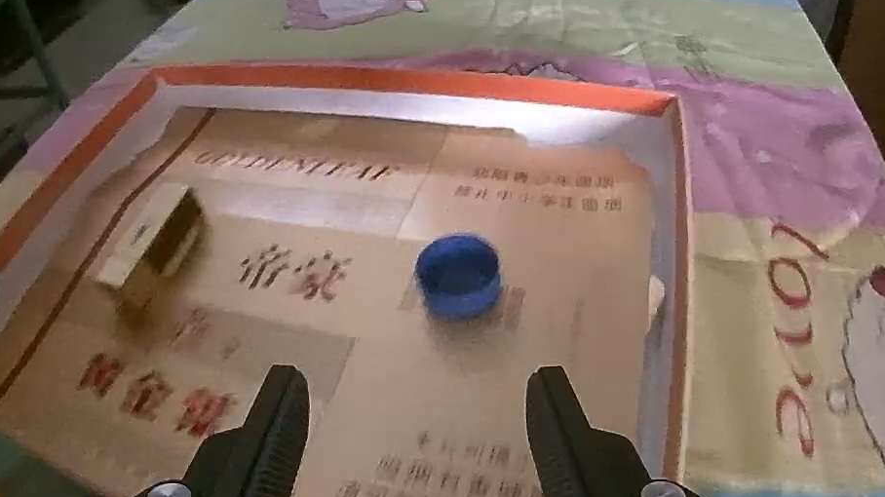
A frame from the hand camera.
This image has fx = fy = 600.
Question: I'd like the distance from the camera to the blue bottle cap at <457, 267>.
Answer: Roughly 21.7 cm

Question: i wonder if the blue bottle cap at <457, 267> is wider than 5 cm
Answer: No

